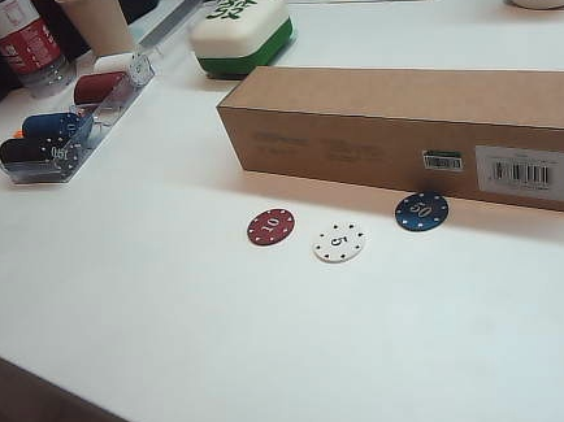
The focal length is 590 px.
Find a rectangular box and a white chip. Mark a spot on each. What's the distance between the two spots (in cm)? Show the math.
Rectangular box: at (412, 134), depth ≈ 41.0 cm
White chip: at (338, 243), depth ≈ 42.8 cm
Offset in the image plane ≈ 9.2 cm
Depth offset = 42.8 − 41.0 = 1.8 cm
Straight-line distance = √(offset in the image plane² + depth offset²) = √(9.2² + 1.8²) = 9.4 cm
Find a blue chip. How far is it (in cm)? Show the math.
Pixel: (421, 211)
Edge pixels: (394, 215), (448, 209)
Size in the image = √((448 − 394)² + (215 − 209)²) = 54 px
Physical size ≈ 3.9 cm
Distance from the camera = focal length × physical size ÷ size in the image = 590 × 3.9 ÷ 54 = 42.6 cm
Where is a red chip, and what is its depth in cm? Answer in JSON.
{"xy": [269, 227], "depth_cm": 46.2}
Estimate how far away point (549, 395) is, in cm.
30.9
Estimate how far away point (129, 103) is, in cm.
68.3
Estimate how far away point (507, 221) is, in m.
0.402
